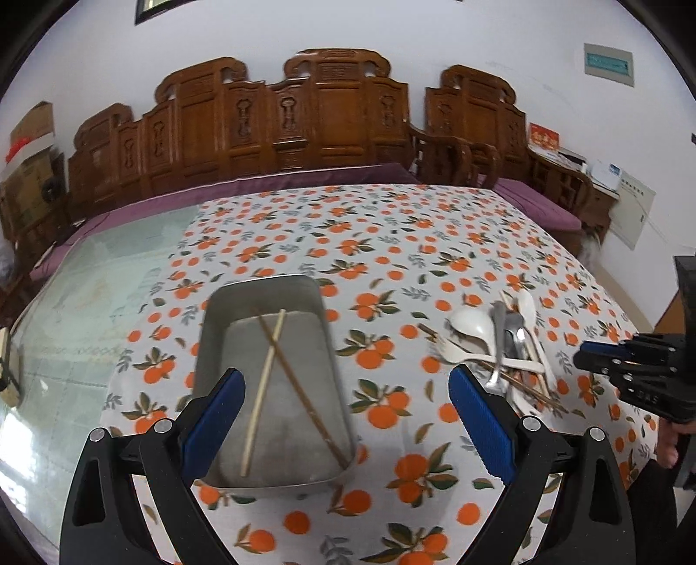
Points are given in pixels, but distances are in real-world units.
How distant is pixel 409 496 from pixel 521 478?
16.8cm

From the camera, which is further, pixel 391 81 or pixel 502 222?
pixel 391 81

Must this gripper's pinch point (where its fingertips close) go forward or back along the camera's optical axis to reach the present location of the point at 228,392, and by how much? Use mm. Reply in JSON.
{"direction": "back", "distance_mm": 34}

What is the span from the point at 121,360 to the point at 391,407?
332mm

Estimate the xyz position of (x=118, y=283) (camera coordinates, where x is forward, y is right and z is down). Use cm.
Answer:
(37.1, -43.7, -2.3)

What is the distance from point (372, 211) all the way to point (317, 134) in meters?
0.845

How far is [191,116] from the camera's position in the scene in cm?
94.3

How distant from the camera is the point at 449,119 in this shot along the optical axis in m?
1.129

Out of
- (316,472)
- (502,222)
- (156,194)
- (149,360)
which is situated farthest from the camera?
(156,194)

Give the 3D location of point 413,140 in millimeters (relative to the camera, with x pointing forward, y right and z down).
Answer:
(1159, 329, -783)

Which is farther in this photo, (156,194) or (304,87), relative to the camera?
(156,194)

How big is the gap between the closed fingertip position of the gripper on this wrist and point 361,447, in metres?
0.118

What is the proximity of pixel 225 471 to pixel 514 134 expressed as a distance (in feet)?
6.125

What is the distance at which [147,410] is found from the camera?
205 millimetres

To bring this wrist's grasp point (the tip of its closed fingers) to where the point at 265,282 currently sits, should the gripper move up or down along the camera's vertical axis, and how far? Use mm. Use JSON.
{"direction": "up", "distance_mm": 49}

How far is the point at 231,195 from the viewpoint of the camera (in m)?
0.939

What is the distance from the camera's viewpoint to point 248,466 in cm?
18.1

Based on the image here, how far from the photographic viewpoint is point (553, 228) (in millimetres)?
863

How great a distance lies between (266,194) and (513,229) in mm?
600

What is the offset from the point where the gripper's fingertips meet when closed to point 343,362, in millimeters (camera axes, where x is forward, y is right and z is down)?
(137, -4, 34)

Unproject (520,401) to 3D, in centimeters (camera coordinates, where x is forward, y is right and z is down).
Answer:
(22.0, 17.9, 11.0)

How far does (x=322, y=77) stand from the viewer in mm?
965

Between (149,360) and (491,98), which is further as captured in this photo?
(491,98)

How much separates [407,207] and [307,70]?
1032 millimetres

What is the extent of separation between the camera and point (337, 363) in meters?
0.256

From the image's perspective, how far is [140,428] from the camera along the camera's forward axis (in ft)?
0.617

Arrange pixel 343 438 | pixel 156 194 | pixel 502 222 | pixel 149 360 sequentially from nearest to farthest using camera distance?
pixel 343 438 → pixel 149 360 → pixel 502 222 → pixel 156 194
